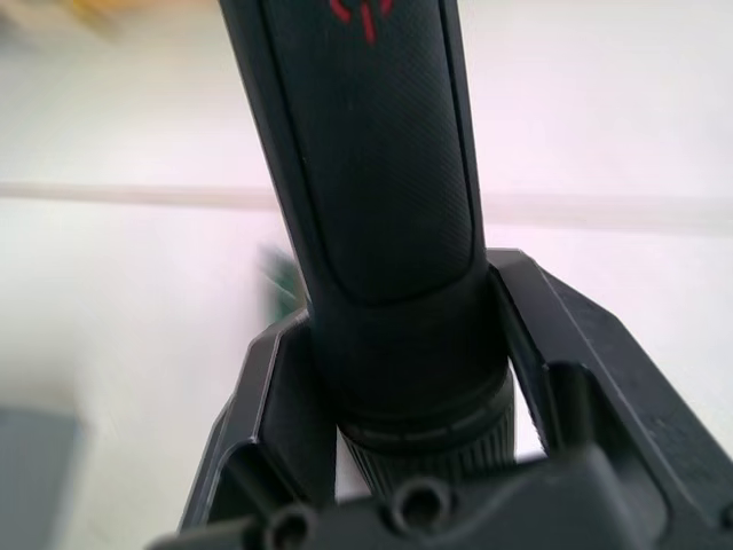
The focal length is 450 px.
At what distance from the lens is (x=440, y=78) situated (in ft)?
0.198

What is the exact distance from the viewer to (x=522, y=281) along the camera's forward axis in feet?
0.231

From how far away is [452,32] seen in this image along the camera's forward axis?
60mm

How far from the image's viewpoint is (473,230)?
6.9 cm

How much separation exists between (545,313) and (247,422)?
0.045 meters

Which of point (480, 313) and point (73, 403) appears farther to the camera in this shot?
point (73, 403)

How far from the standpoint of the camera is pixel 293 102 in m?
0.058

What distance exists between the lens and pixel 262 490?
62mm

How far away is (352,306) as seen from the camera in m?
0.069

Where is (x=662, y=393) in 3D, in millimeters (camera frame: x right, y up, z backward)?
(37, -15, -55)

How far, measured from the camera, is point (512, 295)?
6.8 cm

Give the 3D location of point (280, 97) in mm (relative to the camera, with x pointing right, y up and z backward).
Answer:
(-11, 23, -58)

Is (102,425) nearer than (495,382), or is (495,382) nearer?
(495,382)

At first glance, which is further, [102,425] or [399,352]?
[102,425]

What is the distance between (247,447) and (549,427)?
0.041 m

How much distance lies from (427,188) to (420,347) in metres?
0.025

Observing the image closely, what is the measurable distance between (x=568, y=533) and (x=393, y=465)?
0.138 feet

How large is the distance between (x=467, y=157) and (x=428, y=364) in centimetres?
3.3

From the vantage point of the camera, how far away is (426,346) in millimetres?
72

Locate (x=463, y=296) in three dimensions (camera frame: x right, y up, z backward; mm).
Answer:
(15, -4, -71)
